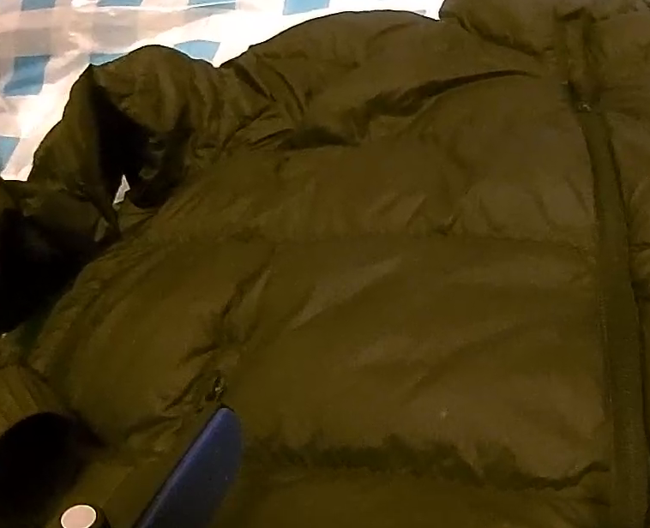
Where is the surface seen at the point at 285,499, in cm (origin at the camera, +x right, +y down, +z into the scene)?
(-1.5, 7.4, 15.8)

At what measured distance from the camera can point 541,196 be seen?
0.747 ft

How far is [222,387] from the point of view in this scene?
0.212 m

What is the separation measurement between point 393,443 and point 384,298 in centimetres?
6.1

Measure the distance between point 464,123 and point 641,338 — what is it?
175mm

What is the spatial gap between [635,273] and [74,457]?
255 millimetres

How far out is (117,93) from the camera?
0.896ft

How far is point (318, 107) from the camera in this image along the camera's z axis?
0.338 meters

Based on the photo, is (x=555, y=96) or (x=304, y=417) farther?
(x=555, y=96)

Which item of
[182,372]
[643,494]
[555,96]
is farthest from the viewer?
[555,96]

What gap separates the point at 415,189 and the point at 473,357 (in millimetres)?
104

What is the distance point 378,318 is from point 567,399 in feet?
0.249

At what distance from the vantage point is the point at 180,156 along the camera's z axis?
316 millimetres

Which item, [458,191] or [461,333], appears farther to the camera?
[458,191]

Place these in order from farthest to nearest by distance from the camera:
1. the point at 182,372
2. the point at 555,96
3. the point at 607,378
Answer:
the point at 555,96 → the point at 182,372 → the point at 607,378

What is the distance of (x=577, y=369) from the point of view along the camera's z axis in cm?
16.8

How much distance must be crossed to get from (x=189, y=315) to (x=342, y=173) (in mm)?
113

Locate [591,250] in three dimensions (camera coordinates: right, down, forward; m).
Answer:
(0.113, -0.006, 0.207)

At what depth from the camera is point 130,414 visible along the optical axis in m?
0.217

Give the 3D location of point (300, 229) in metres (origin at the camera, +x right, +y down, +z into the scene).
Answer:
(-0.012, -0.017, 0.256)

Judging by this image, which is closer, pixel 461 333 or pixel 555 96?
pixel 461 333

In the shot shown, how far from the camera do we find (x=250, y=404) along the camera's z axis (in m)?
0.194

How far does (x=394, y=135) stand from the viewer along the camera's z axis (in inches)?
12.21
